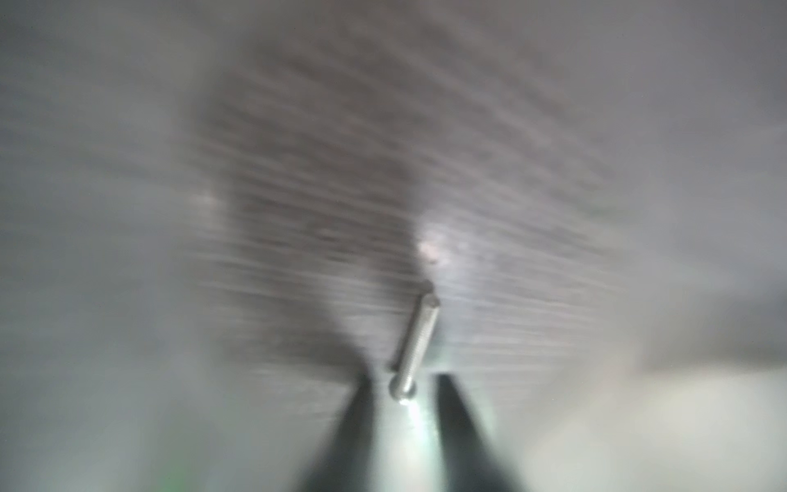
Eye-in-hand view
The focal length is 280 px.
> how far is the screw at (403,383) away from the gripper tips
About 0.6 cm.
